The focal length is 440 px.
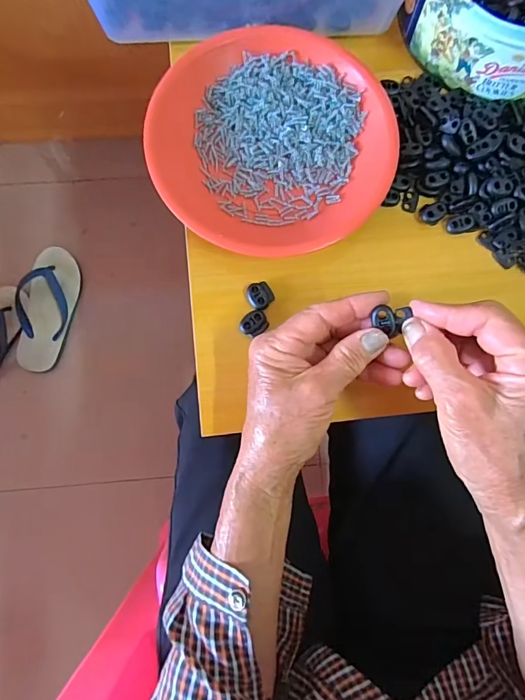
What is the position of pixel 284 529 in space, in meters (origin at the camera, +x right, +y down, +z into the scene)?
(0.015, 0.129, 0.316)

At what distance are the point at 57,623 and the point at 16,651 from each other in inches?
3.01

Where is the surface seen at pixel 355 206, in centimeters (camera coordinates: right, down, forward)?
(7.4, -11.4, 35.2)

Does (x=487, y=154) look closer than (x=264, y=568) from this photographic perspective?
No

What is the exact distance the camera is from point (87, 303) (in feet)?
2.755

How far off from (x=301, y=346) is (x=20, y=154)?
882 mm

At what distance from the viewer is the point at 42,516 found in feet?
2.583

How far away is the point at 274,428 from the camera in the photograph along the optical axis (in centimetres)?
27.7

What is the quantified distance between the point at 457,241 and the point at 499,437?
7.49 inches

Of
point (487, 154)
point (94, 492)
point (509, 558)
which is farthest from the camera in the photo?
point (94, 492)

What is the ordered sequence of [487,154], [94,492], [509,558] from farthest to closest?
[94,492] → [487,154] → [509,558]

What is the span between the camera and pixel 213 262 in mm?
357

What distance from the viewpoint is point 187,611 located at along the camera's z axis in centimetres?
30.4

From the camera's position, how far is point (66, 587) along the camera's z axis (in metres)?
0.787

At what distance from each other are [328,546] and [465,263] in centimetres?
31.7

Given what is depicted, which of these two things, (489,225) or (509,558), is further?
(489,225)

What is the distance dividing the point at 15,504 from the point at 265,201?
725 mm

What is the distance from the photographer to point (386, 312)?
0.289 m

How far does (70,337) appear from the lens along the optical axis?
0.830 metres

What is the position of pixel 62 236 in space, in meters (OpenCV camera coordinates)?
(-0.391, -0.222, 0.865)

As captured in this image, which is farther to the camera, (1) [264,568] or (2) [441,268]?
(2) [441,268]

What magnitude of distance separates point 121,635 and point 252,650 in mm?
221

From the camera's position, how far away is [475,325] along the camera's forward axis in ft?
0.842
